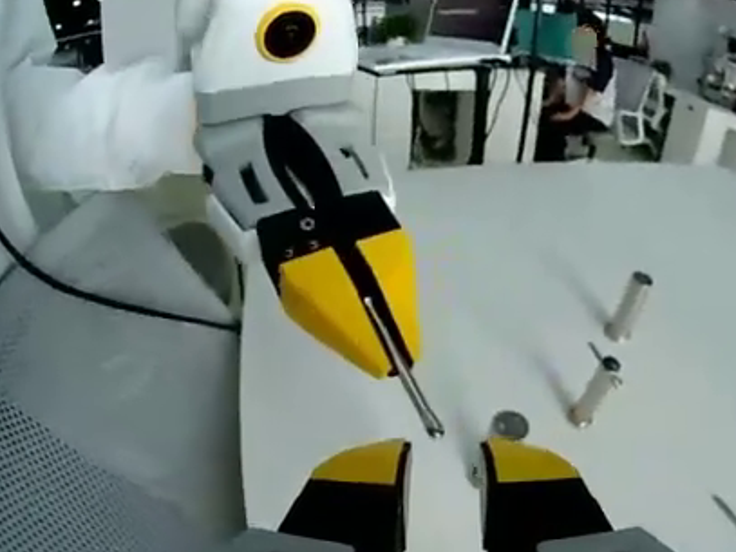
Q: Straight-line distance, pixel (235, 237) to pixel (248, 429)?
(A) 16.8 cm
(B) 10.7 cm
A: (A)
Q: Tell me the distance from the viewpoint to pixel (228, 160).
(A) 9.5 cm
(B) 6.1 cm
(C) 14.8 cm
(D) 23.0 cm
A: (C)
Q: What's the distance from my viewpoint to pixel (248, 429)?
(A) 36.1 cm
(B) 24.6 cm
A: (B)
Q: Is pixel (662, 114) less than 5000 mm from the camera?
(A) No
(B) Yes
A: (B)
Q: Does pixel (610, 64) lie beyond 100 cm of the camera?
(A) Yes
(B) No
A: (A)
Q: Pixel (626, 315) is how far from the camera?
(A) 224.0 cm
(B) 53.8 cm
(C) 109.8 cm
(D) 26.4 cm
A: (D)
